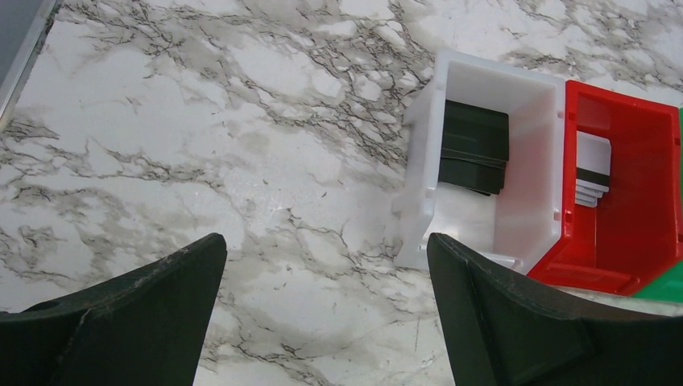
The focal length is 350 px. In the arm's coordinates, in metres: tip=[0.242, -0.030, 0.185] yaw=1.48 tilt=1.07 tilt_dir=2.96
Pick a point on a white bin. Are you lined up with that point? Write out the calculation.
White bin: pixel (506, 225)
Going straight down, the gripper lands at: (302, 252)
Error right in the picture ≈ 0.193 m
Error up in the picture ≈ 0.026 m
Picture right, in the arm's axes = (cos(yaw), sin(yaw)) = (cos(1.48), sin(1.48)) = (0.091, 0.996)
Picture up, in the arm's axes = (-sin(yaw), cos(yaw)) = (-0.996, 0.091)
Move = error right × picture right + error up × picture up = 0.193 × (0.091, 0.996) + 0.026 × (-0.996, 0.091) = (-0.008, 0.195) m
Goal = tip + move = (0.242, -0.030) + (-0.008, 0.195) = (0.234, 0.165) m
Length of the move = √((-0.008)² + 0.195²) = 0.195 m
Lined up (within 0.02 m)? 0.195 ≥ 0.02, so no
